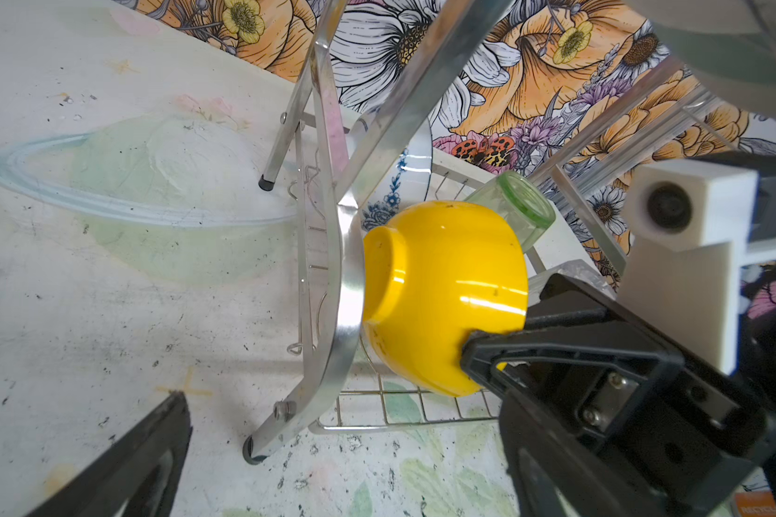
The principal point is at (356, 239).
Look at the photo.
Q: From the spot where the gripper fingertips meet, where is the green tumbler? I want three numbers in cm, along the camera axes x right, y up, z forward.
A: (15.4, 7.3, 18.2)
